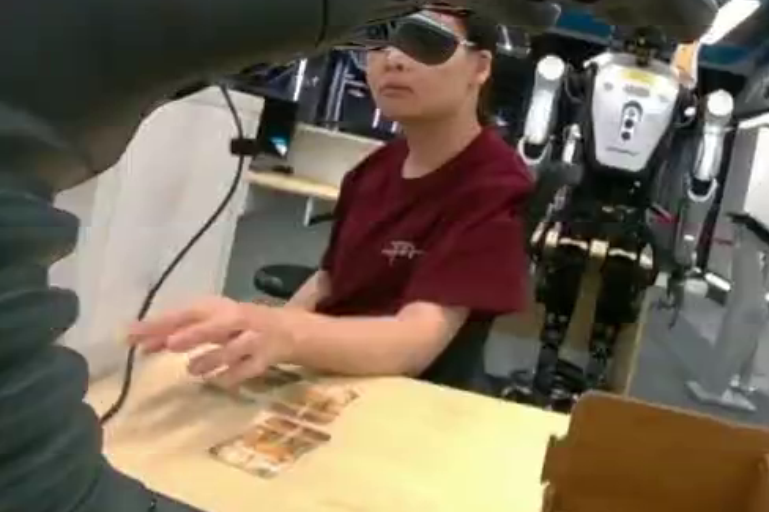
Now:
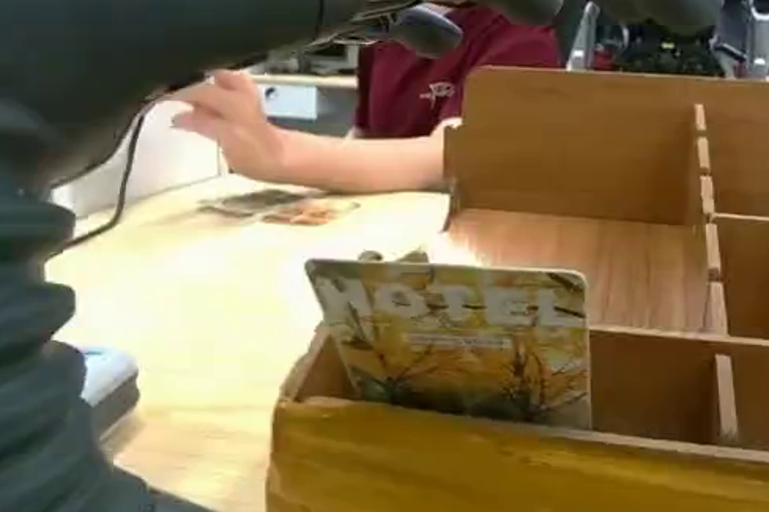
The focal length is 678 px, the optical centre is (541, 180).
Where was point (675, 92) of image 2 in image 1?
[748, 438]
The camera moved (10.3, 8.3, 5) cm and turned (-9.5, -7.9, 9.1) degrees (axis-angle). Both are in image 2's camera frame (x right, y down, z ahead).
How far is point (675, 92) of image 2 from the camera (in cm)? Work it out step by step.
Same point in image 1: (748, 438)
Lens distortion: small
Corrected for the turn = (748, 438) rotated by (9.5, 7.9, -9.1) degrees = (874, 284)
Shift in x = 874 − 675 = 199 px
Pixels from centre = 874 − 541 = 333 px
Depth = (focal length × move right − pixels from centre × move ahead) ÷ shift = (678 × 10.3 − 333 × 5) ÷ 199 = (6983.4 − 1665) ÷ 199 = 5318.4 ÷ 199 = 26.7 cm
